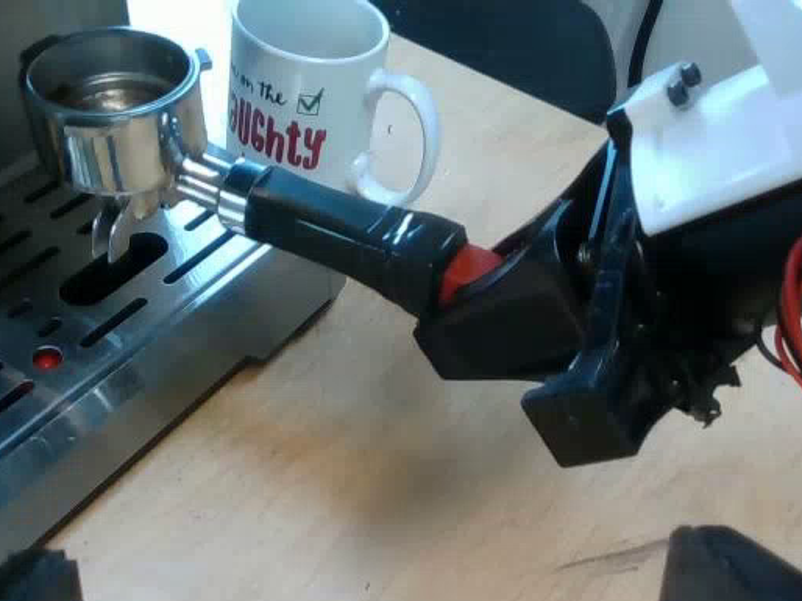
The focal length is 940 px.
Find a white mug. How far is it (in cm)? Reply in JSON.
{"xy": [309, 78], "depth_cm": 46.6}
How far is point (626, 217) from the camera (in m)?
0.23
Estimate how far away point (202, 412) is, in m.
0.43
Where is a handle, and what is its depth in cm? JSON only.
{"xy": [397, 250], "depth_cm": 28.9}
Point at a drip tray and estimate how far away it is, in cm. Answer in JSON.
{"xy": [8, 366], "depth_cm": 35.4}
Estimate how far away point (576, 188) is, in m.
0.27
